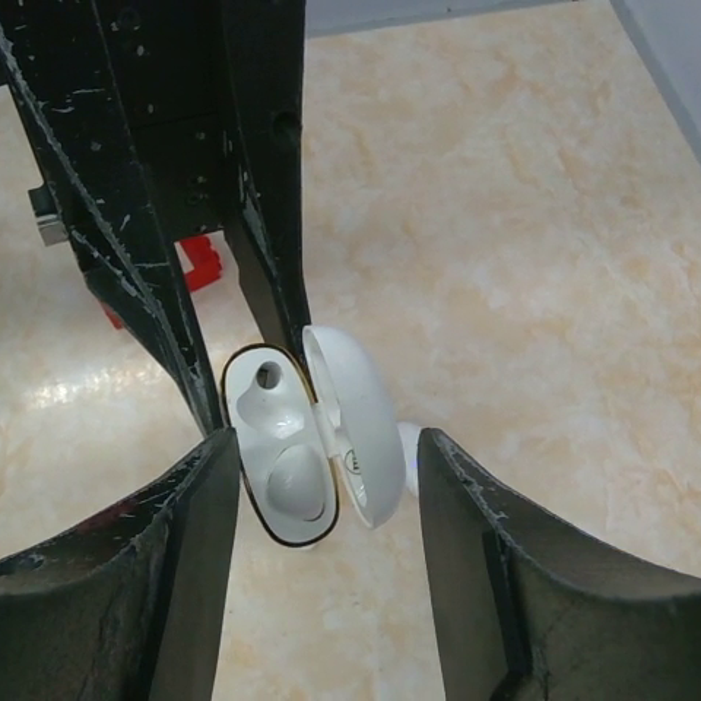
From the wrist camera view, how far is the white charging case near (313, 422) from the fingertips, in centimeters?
1.5 centimeters
